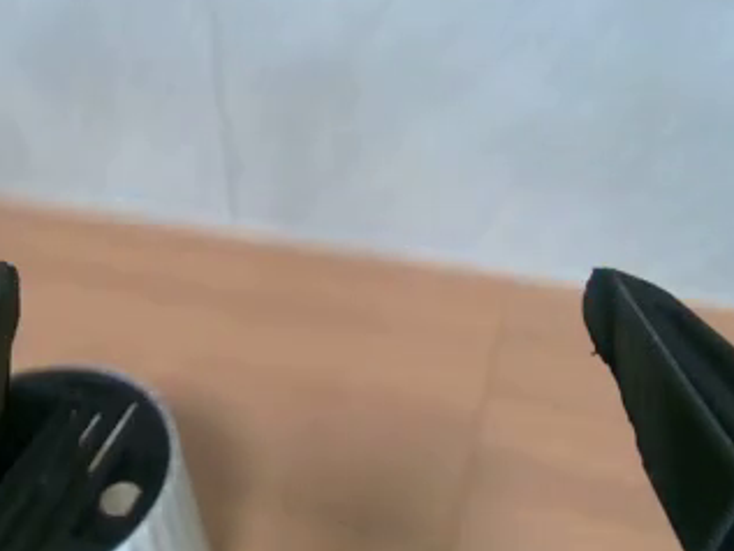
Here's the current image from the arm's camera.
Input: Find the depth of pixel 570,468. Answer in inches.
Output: 25.0 in
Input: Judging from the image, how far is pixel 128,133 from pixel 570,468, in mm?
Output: 571 mm
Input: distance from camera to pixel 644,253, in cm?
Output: 77.2 cm
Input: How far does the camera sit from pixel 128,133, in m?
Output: 0.834 m
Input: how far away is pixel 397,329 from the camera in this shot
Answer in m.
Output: 0.776 m
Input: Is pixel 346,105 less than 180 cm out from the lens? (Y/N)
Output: Y
